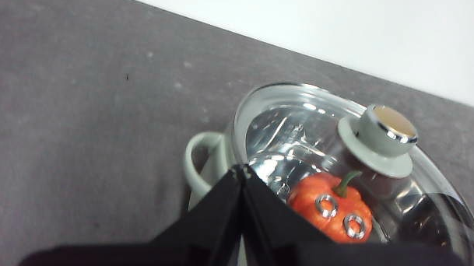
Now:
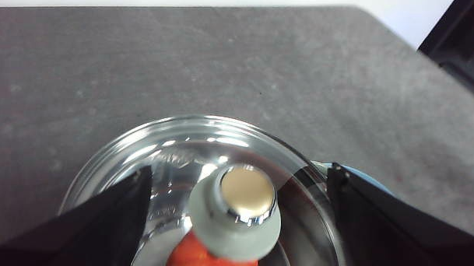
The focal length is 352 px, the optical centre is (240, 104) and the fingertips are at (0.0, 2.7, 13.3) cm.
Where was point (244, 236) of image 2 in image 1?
[382, 158]
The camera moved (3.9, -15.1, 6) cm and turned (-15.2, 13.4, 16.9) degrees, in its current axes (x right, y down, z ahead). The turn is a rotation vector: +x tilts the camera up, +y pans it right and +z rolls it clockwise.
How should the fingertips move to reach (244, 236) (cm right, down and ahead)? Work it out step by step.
Match in image 1: (382, 158)
Lens distortion: small
Corrected for the turn = (382, 158) rotated by (15.2, -13.4, -16.9) degrees = (290, 35)
Parallax in y = 35 - 236 = -201 px
Pixels from centre = 35 - 104 = -69 px
Depth = (focal length * move down - pixels from centre * move ahead) / parallax = (352 * (-15.1) - (-69) * 6) / (-201) = (-5315.2 - (-414)) / (-201) = -4901.2 / (-201) = 24.4 cm
Right of the camera = (x - centre x) * depth / focal length = (244 - 240) * 24.4 / 352 = 0.3 cm
Down from the camera = (y - centre y) * depth / focal length = (236 - 104) * 24.4 / 352 = 9.1 cm
From the fingertips = (right, down, depth) - fingertips = (0.3, 9.1, 24.4) - (0.0, 2.7, 13.3) = (0.3, 6.4, 11.1) cm
Between the fingers? no
